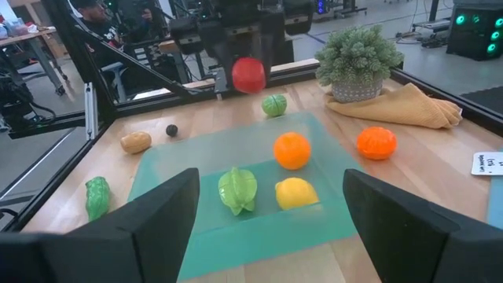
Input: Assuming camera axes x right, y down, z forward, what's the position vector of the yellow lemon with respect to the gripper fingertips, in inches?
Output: (1.6, 1.7, 7.3)
